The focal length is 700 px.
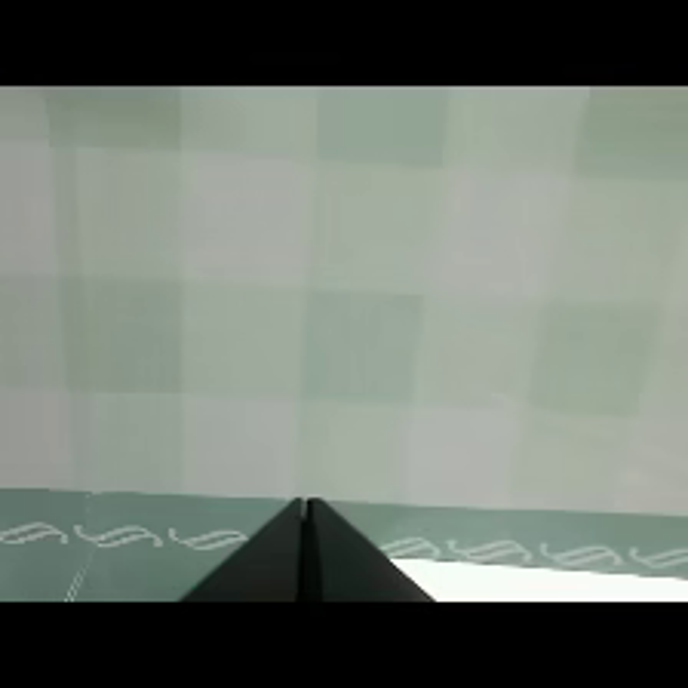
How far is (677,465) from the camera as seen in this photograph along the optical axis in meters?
0.281

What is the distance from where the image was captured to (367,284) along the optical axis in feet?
0.807

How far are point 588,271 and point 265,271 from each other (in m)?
0.113

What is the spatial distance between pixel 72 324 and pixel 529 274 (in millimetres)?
162

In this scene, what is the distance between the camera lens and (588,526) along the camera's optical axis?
0.291 m

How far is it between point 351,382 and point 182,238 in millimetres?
80

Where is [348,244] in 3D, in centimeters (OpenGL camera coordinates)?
(1.7, 4.7, -24.0)

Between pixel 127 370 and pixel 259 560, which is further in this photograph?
pixel 127 370

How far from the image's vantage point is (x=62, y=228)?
234 mm

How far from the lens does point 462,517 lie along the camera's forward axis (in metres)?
0.287

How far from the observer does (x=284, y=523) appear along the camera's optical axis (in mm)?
174

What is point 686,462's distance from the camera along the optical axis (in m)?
0.280

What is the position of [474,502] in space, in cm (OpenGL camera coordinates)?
(7.1, -4.9, -28.5)

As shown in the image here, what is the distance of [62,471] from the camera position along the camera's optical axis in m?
0.271

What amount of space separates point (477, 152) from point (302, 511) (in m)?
0.131

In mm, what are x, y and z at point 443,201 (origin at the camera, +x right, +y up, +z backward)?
(49, 61, -236)

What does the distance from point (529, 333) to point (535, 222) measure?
0.132ft

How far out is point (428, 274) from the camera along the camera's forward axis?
0.807ft

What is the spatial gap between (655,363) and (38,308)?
225mm
